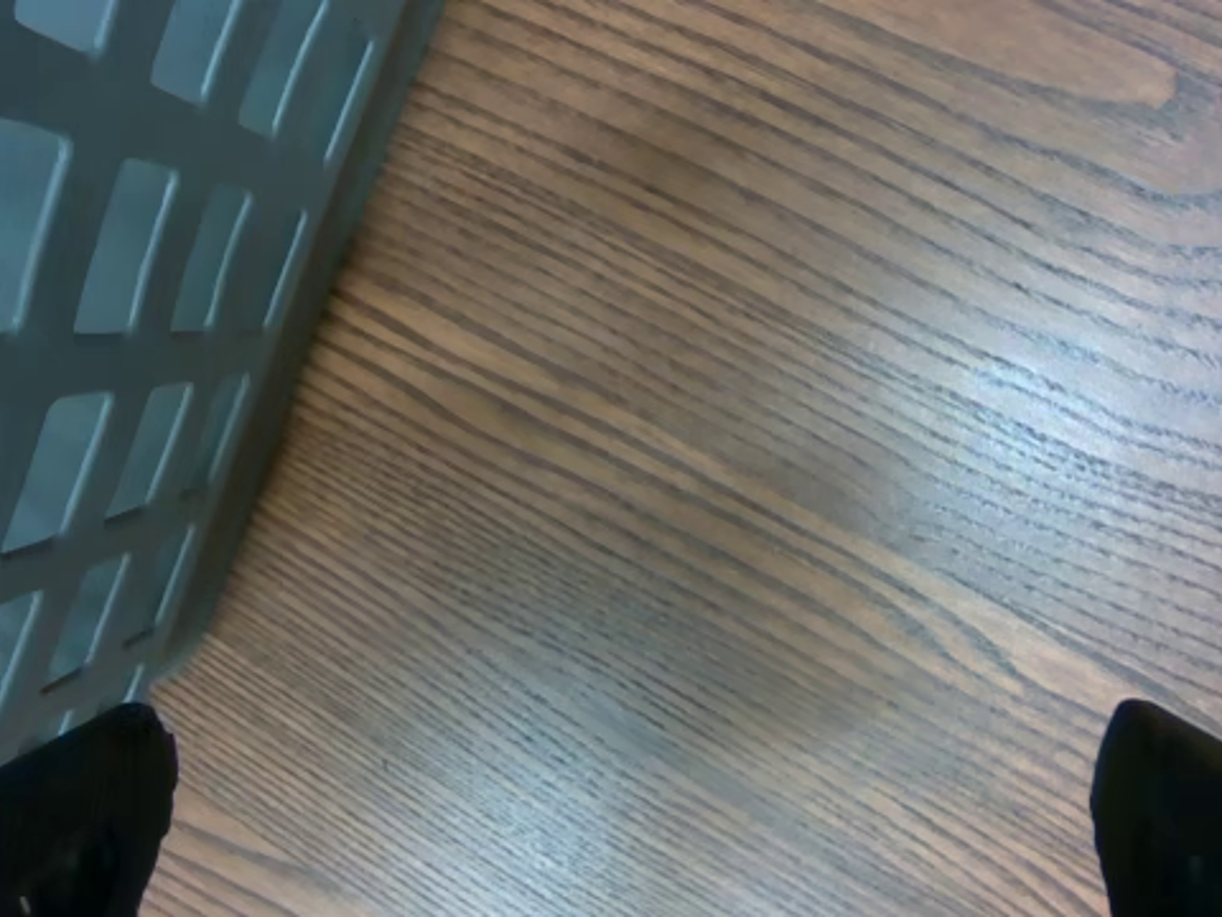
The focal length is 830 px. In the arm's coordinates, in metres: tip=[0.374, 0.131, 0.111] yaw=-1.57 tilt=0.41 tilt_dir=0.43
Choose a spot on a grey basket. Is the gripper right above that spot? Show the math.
Grey basket: at (85, 164)
Spot straight below the gripper: (691, 554)
Gap right in the picture ≈ -0.083 m
Gap up in the picture ≈ 0.074 m
Picture right, in the arm's axes = (cos(yaw), sin(yaw)) = (cos(-1.57), sin(-1.57)) = (0.001, -1.000)
Picture up, in the arm's axes = (-sin(yaw), cos(yaw)) = (1.000, 0.001)
Move = gap right × picture right + gap up × picture up = -0.083 × (0.001, -1.000) + 0.074 × (1.000, 0.001) = (0.074, 0.083) m
Target = tip + move = (0.374, 0.131) + (0.074, 0.083) = (0.448, 0.214) m
Length of the move = √(0.074² + 0.083²) = 0.111 m
Lined up (within 0.02 m)? 0.111 ≥ 0.02, so no
